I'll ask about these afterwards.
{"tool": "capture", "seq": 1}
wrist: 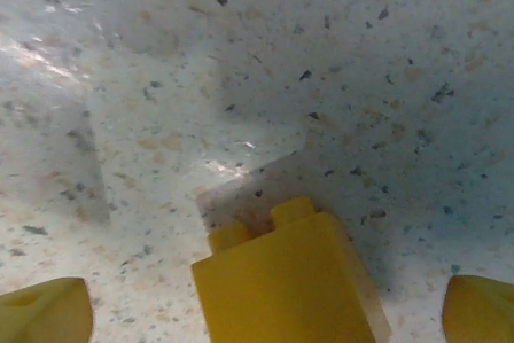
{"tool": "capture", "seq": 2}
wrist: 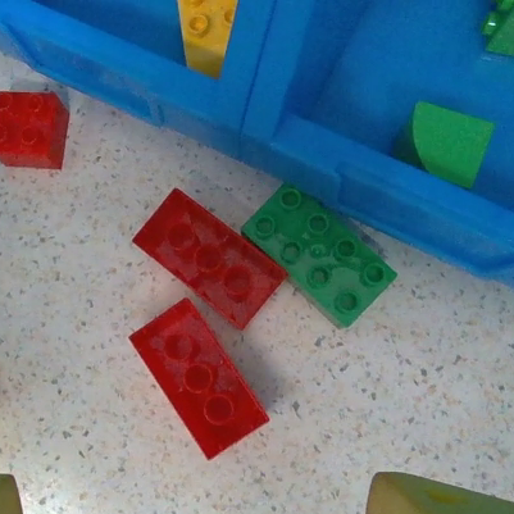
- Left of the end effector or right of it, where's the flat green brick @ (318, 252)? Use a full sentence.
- To bring the tool in line with the flat green brick @ (318, 252), nudge it right.
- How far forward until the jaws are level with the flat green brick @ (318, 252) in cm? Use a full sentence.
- In the pointing direction, the distance still to close between the jaws and the flat green brick @ (318, 252) is 13.8 cm.
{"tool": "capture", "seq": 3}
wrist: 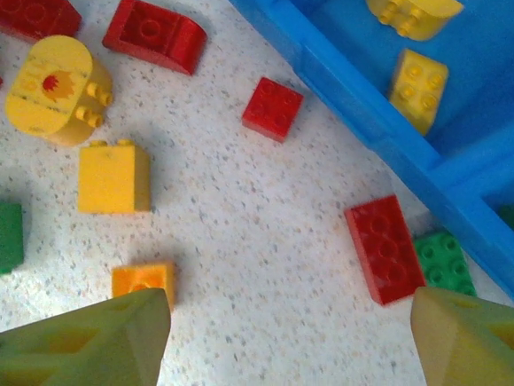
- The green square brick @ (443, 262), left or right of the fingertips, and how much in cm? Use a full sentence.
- The side offset from the fingertips to the green square brick @ (443, 262) works out to 10.0 cm right.
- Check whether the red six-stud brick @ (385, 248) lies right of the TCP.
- Yes
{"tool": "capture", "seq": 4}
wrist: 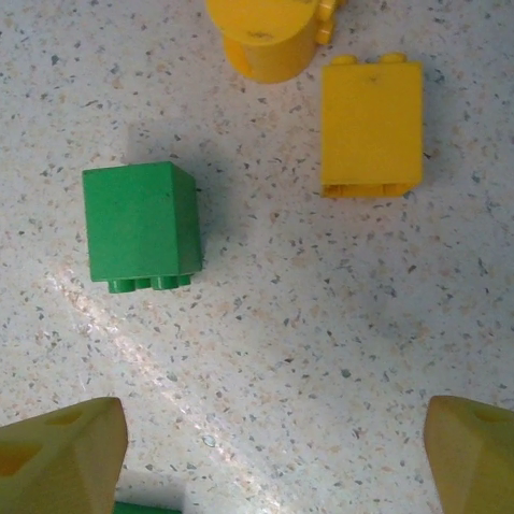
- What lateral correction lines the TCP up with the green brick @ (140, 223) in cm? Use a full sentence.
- I need to move sideways to line up with the green brick @ (140, 223), and the move is 4.4 cm left.
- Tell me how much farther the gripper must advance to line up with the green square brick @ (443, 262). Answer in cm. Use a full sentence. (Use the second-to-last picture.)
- The fingertips would draw level with the green square brick @ (443, 262) after a forward move of 10.7 cm.
